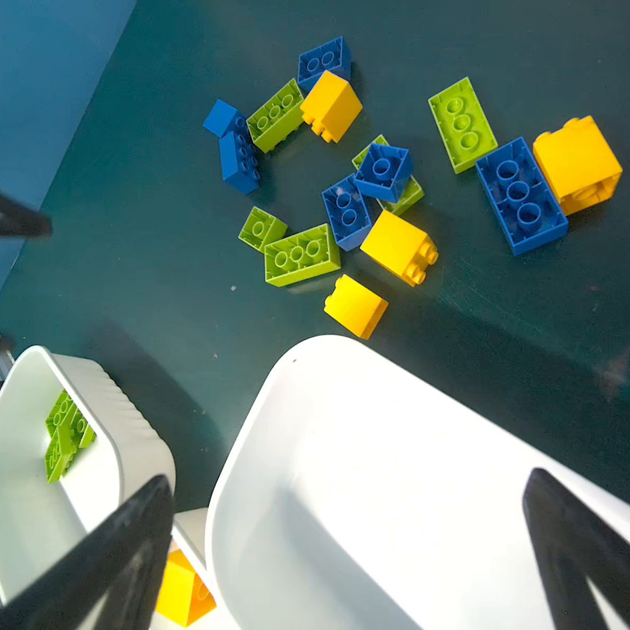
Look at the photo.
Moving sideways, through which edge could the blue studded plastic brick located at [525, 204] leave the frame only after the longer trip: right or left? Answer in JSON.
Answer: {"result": "left"}
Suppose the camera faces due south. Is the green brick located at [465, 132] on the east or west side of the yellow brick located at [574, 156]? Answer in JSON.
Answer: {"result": "east"}
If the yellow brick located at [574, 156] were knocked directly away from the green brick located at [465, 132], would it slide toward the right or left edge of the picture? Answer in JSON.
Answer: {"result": "right"}
